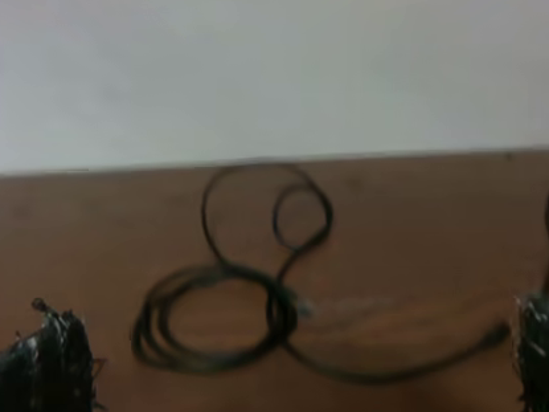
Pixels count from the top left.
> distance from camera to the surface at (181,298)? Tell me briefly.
The camera is separated from the surface at (181,298) by 37.9 cm.
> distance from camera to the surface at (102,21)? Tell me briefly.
The camera is separated from the surface at (102,21) by 53.2 cm.
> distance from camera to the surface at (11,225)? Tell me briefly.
The camera is separated from the surface at (11,225) by 50.7 cm.
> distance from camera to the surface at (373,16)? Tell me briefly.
The camera is separated from the surface at (373,16) by 52.7 cm.
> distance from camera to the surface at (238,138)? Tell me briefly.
The camera is separated from the surface at (238,138) by 60.1 cm.
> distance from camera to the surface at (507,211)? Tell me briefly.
The camera is separated from the surface at (507,211) by 46.5 cm.
